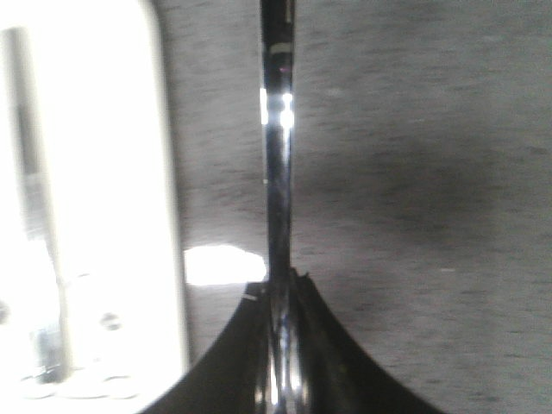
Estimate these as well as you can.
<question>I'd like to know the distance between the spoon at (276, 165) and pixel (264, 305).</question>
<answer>3.7 centimeters</answer>
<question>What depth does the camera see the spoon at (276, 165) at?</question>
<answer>11.2 centimeters</answer>
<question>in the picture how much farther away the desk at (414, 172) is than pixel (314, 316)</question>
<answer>13.2 centimeters</answer>
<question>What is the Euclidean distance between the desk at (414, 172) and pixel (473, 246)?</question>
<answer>5.0 centimeters</answer>
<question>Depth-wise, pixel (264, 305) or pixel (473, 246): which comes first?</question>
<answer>pixel (264, 305)</answer>
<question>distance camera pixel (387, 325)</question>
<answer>23.0 centimeters</answer>
